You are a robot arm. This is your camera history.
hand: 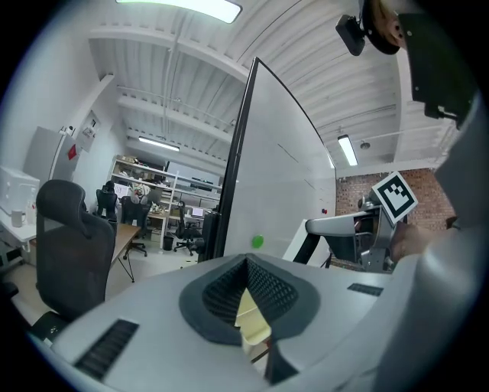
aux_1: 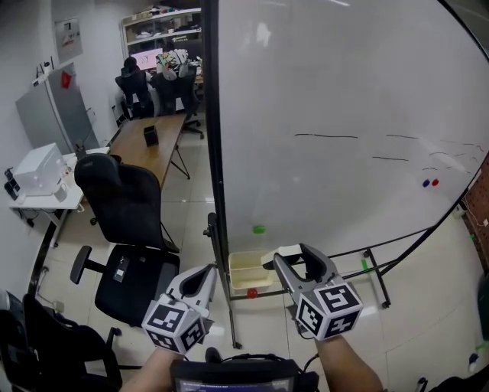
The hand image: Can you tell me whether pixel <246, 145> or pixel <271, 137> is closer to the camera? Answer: Pixel <246, 145>
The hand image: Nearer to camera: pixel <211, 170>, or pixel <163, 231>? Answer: Pixel <163, 231>
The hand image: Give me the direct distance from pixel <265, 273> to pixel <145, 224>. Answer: 2.594 m
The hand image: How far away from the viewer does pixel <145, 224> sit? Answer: 1.764 m
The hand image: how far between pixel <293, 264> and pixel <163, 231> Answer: 3.146 m
